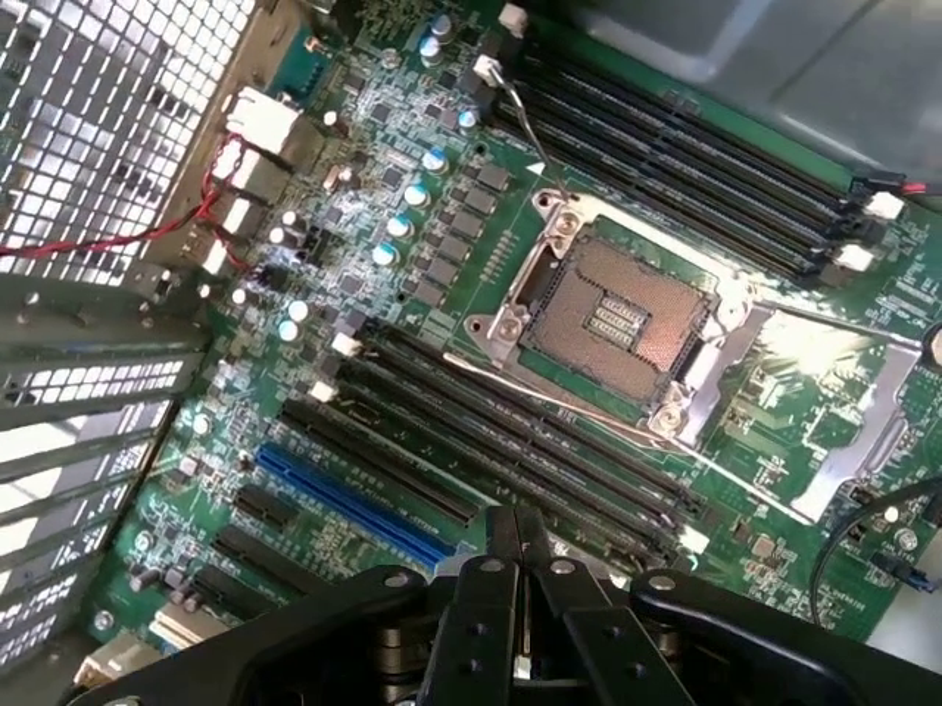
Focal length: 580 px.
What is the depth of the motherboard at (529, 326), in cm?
22.8
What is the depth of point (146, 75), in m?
0.17
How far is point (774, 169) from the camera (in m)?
0.21
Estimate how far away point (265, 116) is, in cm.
20.8
